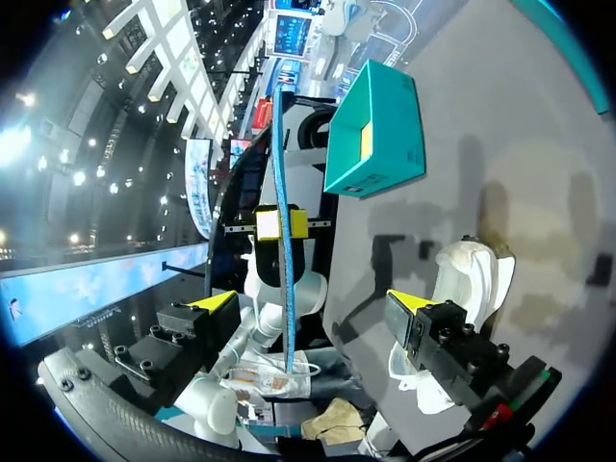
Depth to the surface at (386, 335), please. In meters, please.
0.435 meters
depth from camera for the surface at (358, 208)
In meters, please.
0.750 meters
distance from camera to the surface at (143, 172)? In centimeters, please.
441.7 centimeters
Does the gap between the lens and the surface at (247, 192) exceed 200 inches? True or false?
false
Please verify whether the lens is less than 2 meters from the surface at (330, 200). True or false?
false
